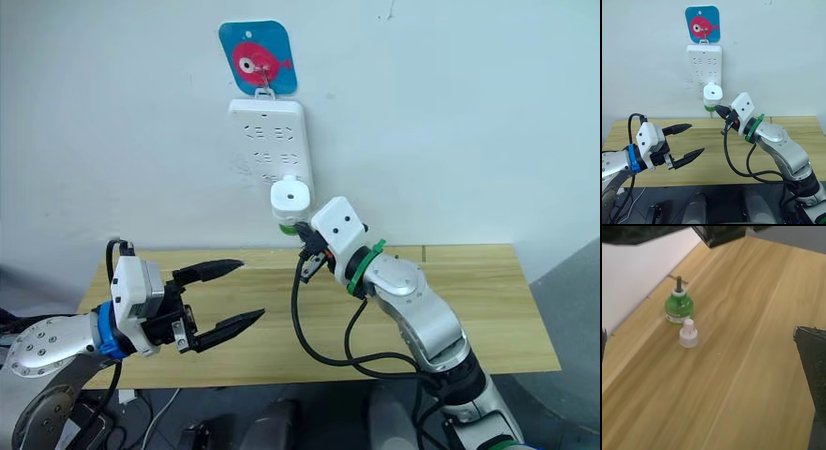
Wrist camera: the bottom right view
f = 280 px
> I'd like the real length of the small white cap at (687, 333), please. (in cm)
4.2 cm
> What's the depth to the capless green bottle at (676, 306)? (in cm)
42.2 cm
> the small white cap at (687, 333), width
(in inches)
1.0 in
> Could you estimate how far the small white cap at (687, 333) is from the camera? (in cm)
39.2 cm
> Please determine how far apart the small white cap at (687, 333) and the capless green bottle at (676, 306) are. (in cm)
5.1 cm
